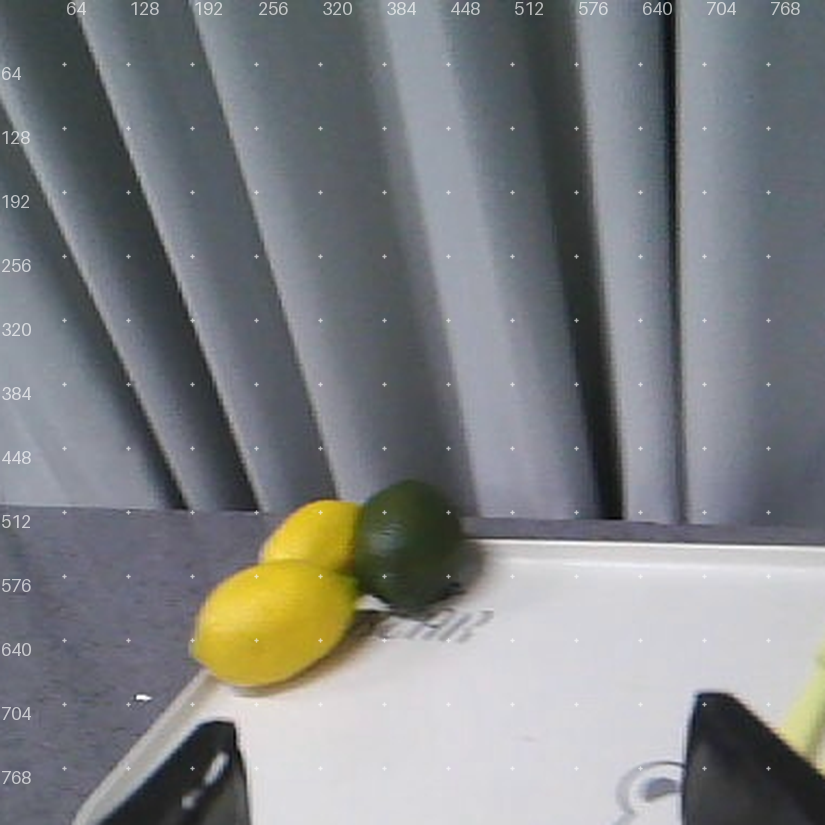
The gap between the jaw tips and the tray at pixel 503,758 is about 40 cm.
